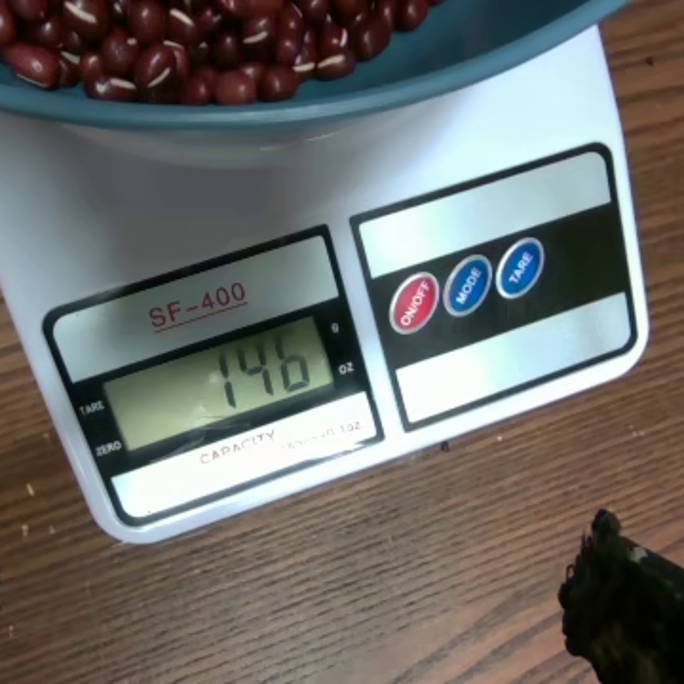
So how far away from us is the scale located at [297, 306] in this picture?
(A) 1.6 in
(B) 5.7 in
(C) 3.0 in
(B) 5.7 in
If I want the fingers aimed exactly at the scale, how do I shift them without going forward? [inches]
right 0.1 in, then up 0.6 in
